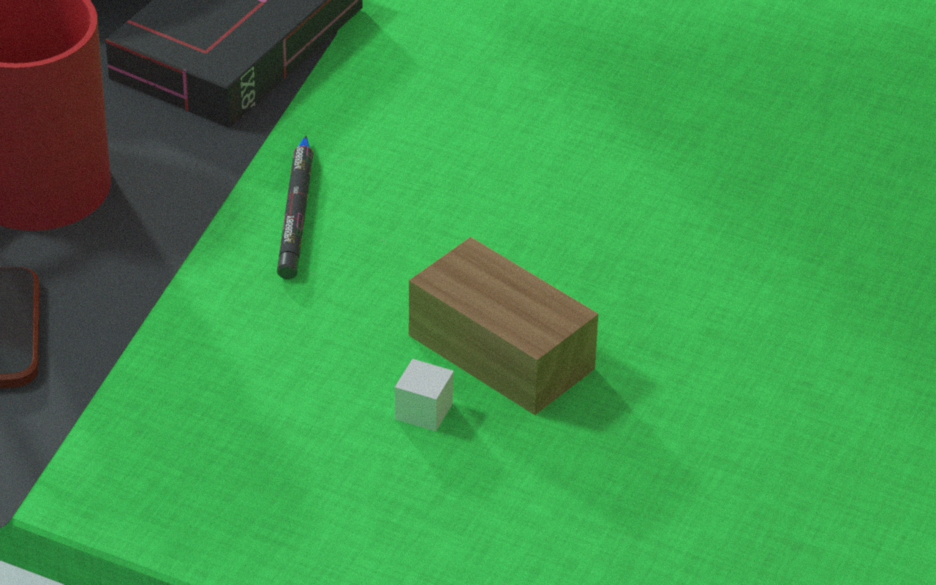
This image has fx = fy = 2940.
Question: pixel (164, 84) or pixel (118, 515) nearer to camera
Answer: Pixel (118, 515)

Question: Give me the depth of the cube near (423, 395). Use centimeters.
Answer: About 126 centimeters

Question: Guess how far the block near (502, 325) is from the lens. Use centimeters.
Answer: About 127 centimeters

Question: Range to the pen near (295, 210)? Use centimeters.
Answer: About 136 centimeters

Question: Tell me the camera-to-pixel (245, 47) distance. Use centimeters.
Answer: About 143 centimeters

